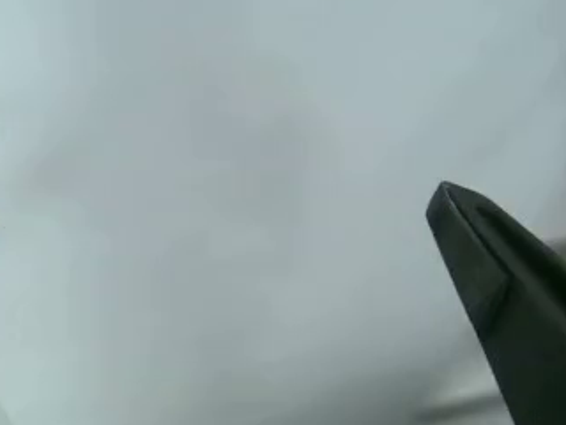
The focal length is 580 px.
The depth of point (x=57, y=365) exceeds that of point (x=92, y=204) by 76 mm.
Measured point to point, point (x=358, y=422) and point (x=23, y=232) are 429 mm apart.
Point (x=183, y=154) appears at a camera distance of 219 mm.
Comparing point (x=23, y=232) with point (x=347, y=218), the object at greater depth is point (x=347, y=218).
Point (x=57, y=365) and point (x=347, y=218) sit about 173 mm from each other.
The distance of point (x=183, y=154) from point (x=124, y=229) is about 45 mm.
Along the camera's viewing axis, point (x=124, y=229) is 238 mm out.
From the viewpoint of this photo, point (x=358, y=422) is 560 mm away.
